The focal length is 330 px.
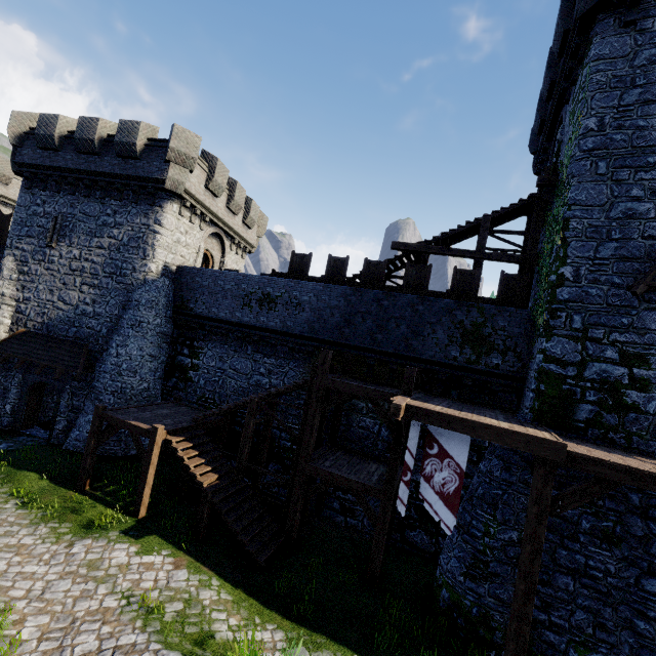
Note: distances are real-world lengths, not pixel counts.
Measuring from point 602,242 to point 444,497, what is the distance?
355 inches

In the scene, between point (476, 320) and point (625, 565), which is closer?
point (625, 565)

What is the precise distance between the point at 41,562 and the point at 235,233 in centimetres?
1959

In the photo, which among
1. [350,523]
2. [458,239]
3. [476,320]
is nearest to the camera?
[476,320]

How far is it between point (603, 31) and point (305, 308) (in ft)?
46.9

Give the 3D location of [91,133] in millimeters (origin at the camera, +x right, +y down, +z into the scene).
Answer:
(-12324, -10132, 17109)

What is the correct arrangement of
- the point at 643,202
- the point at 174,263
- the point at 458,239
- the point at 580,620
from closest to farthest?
the point at 580,620, the point at 643,202, the point at 458,239, the point at 174,263

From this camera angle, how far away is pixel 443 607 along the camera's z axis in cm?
953

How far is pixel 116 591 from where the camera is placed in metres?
8.32

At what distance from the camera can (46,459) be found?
46.3 ft

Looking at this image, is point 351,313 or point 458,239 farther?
point 458,239

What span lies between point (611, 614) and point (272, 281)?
16.0 m

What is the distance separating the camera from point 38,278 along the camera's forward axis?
1814 centimetres

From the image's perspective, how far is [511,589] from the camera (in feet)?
29.0

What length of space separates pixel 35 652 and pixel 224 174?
809 inches

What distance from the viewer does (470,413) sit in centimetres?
964

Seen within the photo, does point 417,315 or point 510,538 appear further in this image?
point 417,315

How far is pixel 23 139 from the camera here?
18453mm

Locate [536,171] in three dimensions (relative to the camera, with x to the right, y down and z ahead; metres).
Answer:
(12.65, -9.48, 19.89)

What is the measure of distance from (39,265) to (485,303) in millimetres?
23216

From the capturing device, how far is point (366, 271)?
15.8 meters

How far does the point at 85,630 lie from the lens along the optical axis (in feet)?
23.4

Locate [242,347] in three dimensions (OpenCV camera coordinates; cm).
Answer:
(-446, 104, 1708)
